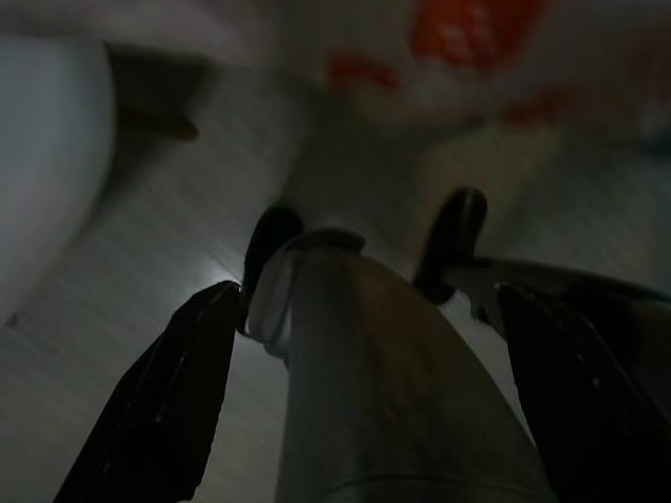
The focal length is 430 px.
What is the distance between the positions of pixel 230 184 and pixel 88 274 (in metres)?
0.219

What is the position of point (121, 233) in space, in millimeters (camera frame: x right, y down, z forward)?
(-288, -23, 558)

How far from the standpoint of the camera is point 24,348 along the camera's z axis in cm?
55.1

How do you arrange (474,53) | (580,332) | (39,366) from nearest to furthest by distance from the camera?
(580,332) → (474,53) → (39,366)

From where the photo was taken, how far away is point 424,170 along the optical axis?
62.2cm

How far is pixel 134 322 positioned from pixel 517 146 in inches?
24.18

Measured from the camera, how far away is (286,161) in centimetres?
58.5

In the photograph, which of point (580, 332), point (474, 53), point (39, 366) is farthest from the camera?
point (39, 366)

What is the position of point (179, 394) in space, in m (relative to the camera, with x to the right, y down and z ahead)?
(-0.028, 0.025, 0.074)

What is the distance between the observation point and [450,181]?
0.633m

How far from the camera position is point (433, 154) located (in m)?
0.622

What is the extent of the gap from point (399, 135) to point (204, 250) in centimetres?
31.7

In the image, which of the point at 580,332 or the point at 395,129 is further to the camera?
the point at 395,129

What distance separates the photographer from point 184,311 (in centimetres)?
8.9

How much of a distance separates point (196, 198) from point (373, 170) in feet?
0.809

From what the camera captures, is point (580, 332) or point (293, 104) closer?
point (580, 332)

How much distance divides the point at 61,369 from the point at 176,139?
0.342m

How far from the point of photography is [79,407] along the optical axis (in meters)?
0.573

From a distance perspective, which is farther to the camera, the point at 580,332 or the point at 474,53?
the point at 474,53

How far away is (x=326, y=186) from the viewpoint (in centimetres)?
59.9

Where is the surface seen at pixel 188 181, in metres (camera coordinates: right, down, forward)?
(-0.201, -0.091, 0.563)

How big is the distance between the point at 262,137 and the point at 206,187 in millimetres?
101

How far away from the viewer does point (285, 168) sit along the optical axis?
586mm
